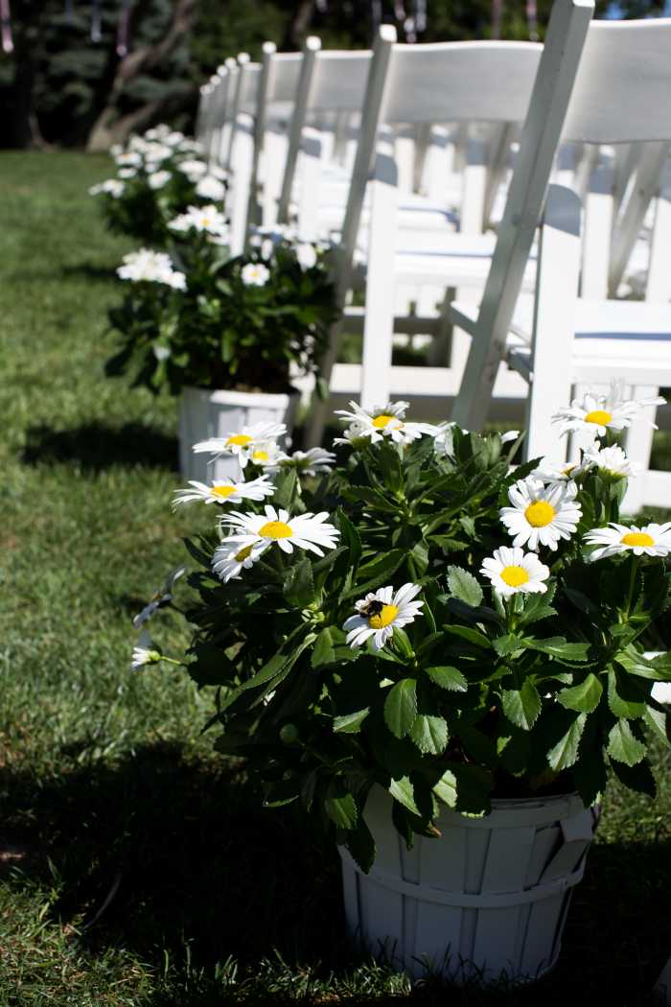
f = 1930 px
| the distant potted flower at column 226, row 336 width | 43 cm |
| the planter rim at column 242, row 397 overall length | 18 cm |
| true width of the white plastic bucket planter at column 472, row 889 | 24 cm |
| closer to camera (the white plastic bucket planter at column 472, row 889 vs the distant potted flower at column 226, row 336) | The white plastic bucket planter |
